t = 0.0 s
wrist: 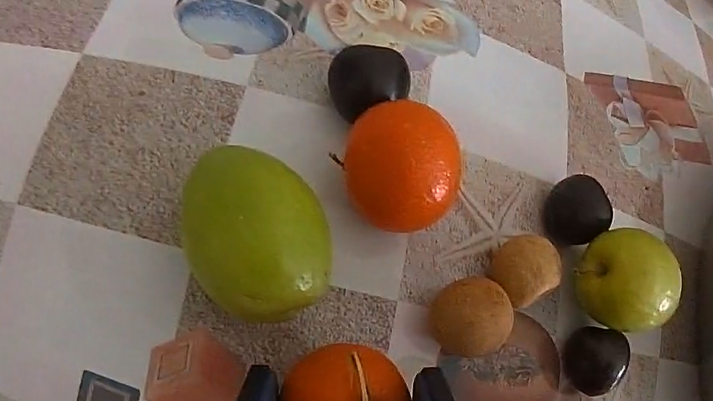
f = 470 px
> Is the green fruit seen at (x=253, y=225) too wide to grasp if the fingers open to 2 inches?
no
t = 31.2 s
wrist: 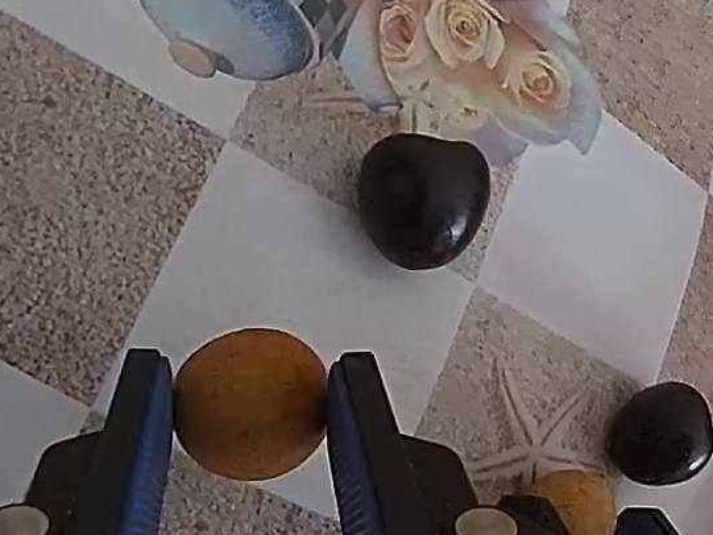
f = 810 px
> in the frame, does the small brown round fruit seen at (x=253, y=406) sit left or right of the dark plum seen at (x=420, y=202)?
left
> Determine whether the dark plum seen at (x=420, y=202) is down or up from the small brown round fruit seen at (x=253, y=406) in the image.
up
